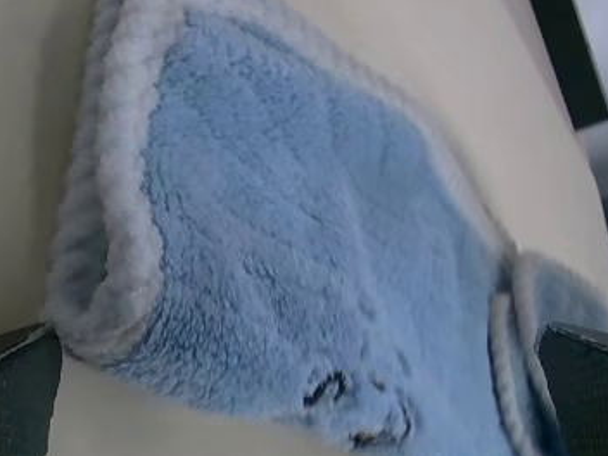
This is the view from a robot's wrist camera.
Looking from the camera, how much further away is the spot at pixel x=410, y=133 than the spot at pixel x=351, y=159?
1.2 inches.
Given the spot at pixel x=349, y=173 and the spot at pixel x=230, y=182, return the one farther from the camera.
The spot at pixel x=349, y=173.
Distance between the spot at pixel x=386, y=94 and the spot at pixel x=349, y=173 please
1.3 inches.
